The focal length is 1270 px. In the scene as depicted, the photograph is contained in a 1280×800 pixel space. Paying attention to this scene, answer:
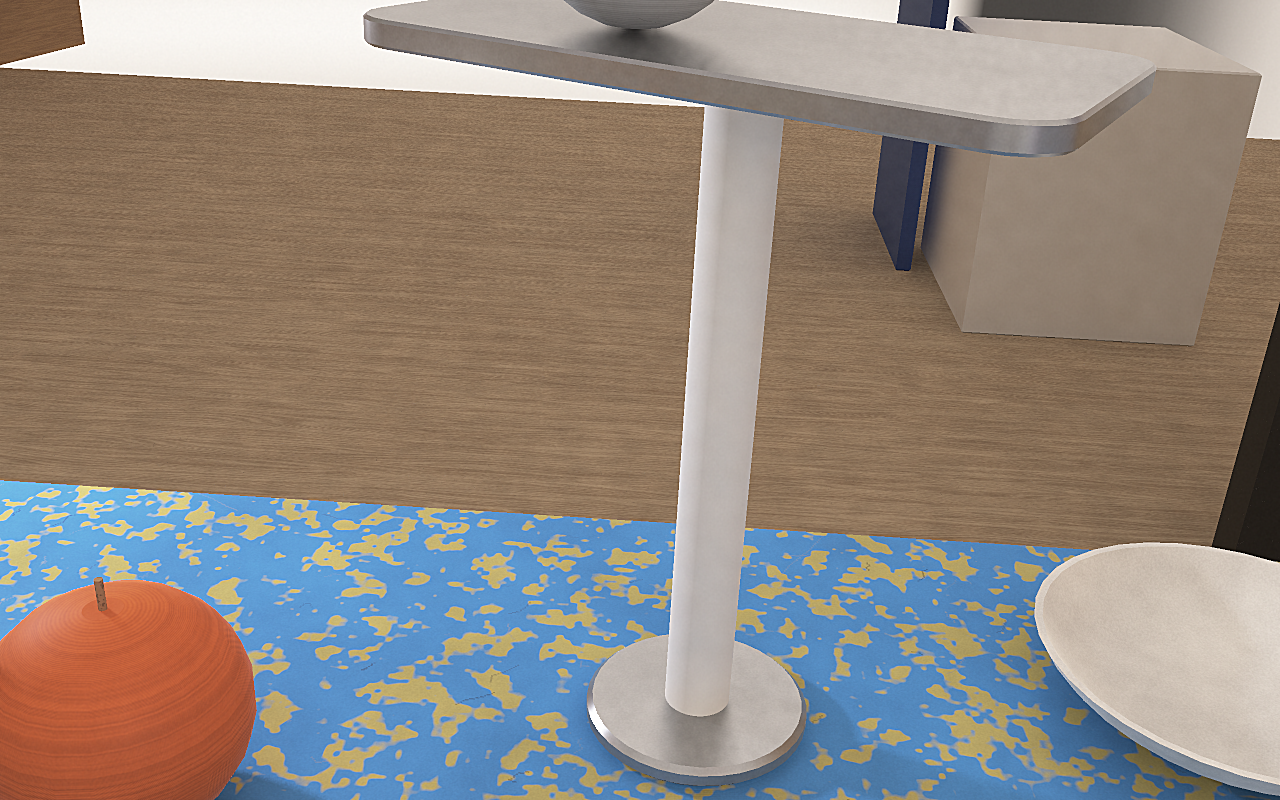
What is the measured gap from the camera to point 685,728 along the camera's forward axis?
16.97 inches

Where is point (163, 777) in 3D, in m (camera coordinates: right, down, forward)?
(-0.133, 0.106, 0.354)

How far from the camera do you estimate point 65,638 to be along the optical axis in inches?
14.06

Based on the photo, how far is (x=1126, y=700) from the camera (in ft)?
1.52

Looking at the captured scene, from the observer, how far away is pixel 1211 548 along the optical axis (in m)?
0.52

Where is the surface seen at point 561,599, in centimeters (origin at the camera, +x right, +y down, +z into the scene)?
(-3.2, 8.0, 51.1)

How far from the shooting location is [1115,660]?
1.586ft

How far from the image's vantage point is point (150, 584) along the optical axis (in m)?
0.39

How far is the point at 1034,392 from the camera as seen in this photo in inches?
97.82

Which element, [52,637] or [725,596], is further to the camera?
[725,596]

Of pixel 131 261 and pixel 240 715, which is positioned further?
pixel 131 261

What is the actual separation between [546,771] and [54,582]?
0.23 meters

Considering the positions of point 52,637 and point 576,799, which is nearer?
point 52,637

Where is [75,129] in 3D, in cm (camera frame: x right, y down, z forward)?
(-177.1, -84.9, 397.5)

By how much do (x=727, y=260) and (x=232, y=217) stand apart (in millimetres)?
3102

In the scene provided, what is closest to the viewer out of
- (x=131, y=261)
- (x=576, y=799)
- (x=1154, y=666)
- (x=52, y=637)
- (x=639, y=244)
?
(x=52, y=637)

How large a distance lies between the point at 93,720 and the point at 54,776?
0.060ft

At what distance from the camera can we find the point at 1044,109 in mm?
278

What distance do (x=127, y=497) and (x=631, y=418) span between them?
1743mm

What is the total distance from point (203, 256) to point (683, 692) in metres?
2.78

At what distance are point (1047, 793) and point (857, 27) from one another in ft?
0.84

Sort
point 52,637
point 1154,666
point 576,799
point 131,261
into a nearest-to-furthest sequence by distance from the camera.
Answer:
point 52,637
point 576,799
point 1154,666
point 131,261

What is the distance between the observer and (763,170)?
35.7 centimetres
